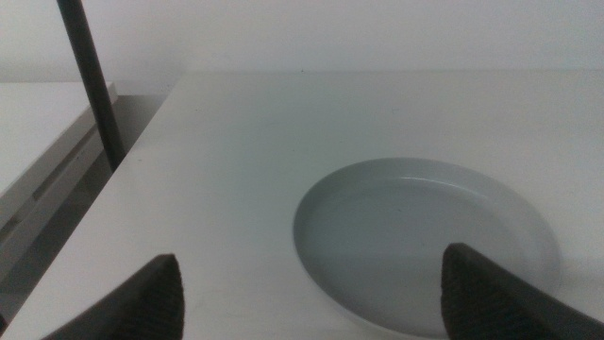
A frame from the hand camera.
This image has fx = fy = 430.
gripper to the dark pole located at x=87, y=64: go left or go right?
left
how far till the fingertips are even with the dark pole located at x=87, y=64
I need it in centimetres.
31
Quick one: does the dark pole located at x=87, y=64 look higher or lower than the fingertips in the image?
higher
